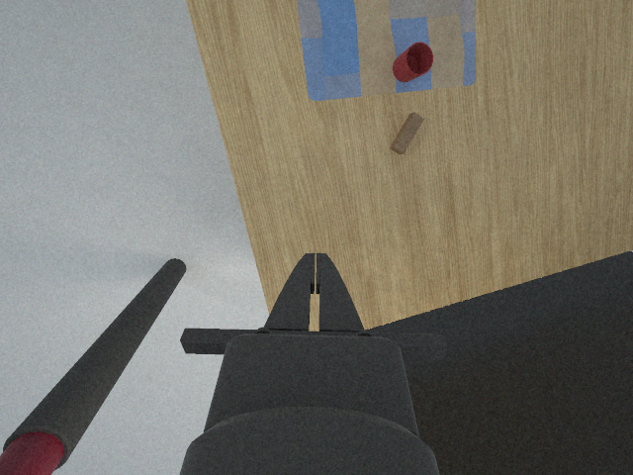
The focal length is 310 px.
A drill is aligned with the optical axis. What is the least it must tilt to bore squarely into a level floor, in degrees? 17°.
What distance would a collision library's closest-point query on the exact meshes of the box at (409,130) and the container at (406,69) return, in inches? 2 inches.
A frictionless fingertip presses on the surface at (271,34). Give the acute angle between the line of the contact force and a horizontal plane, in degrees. 90°.
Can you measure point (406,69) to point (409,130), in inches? 3 inches.
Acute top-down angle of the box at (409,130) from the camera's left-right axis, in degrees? 59°.
